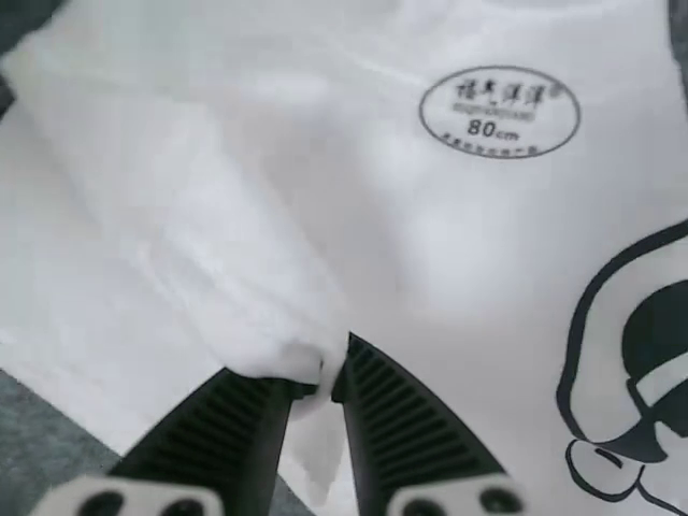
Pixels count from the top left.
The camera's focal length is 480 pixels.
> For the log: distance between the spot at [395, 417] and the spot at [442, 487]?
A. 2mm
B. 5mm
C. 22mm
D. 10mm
C. 22mm
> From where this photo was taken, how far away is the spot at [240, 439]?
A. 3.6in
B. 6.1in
A. 3.6in
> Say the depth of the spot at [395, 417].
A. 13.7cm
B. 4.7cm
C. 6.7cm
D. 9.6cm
D. 9.6cm
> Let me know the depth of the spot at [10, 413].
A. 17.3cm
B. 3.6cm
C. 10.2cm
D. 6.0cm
A. 17.3cm
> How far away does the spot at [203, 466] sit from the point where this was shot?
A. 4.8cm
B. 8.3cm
B. 8.3cm
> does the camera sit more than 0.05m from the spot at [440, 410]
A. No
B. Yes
B. Yes
